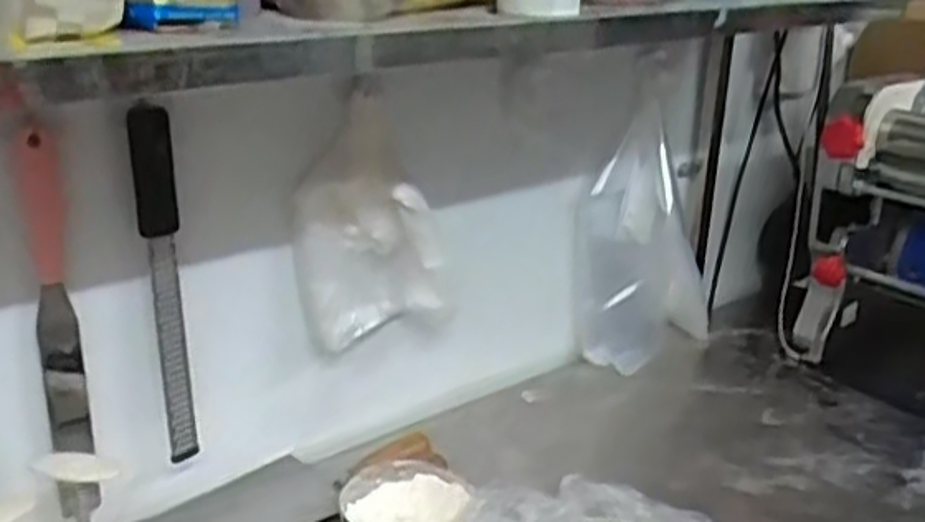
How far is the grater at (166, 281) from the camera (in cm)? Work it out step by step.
Edges: (146, 101), (188, 459)
Actual size ~ 28.7 cm
Size in the image = sqrt((188 - 146)**2 + (459 - 101)**2) = 360 px
Focal length ~ 980 px
Distance = focal length * actual size / size in the image = 980 * 28.7 / 360 = 78.1 cm
